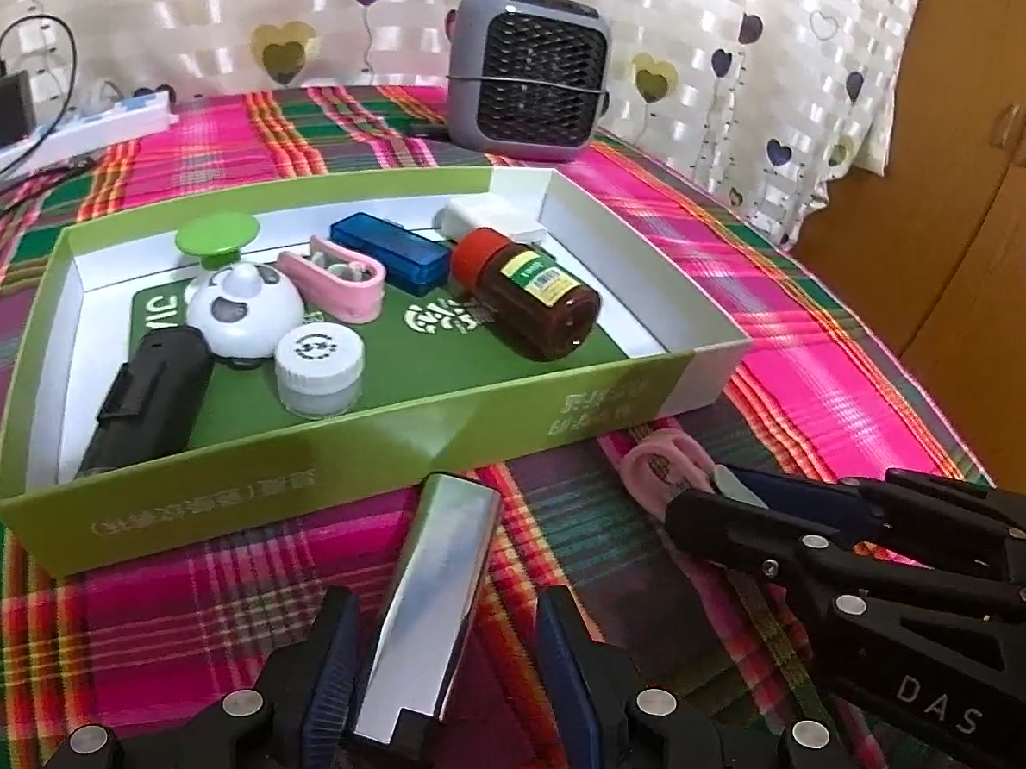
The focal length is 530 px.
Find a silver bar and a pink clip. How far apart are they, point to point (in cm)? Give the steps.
Silver bar: pixel (429, 603), depth ≈ 12.2 cm
Pink clip: pixel (339, 281), depth ≈ 17.9 cm
Offset in the image plane ≈ 10.4 cm
Depth offset = 17.9 - 12.2 = 5.7 cm
Straight-line distance = √(offset in the image plane² + depth offset²) = √(10.4² + 5.7²) = 11.9 cm
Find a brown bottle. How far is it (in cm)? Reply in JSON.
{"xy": [534, 300], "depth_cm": 17.4}
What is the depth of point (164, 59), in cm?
35.3
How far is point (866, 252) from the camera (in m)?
0.702
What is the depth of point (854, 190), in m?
0.667
